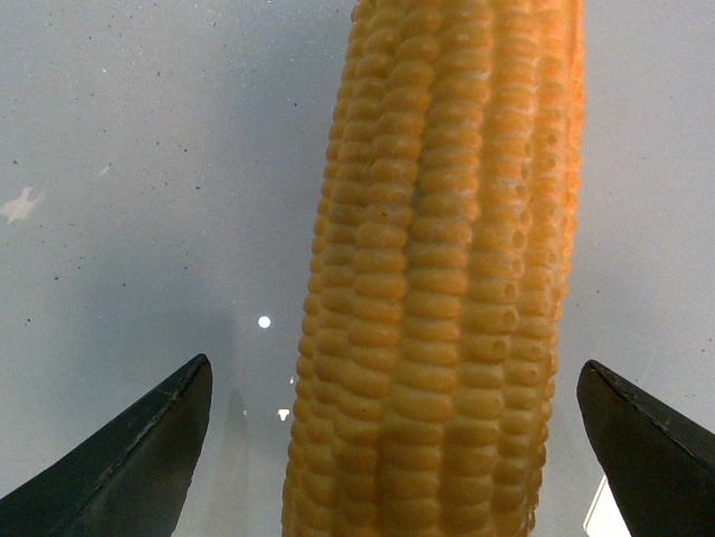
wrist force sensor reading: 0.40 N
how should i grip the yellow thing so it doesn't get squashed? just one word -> gently
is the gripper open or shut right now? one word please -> open
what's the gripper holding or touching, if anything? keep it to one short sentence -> it doesn't look like it's holding anything yet.
What's the distance between the corn @ (448,281) and pixel (368,286)? Give it in cm. -> The Euclidean distance from the corn @ (448,281) to pixel (368,286) measures 1.2cm.
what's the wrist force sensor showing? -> 0.40 N
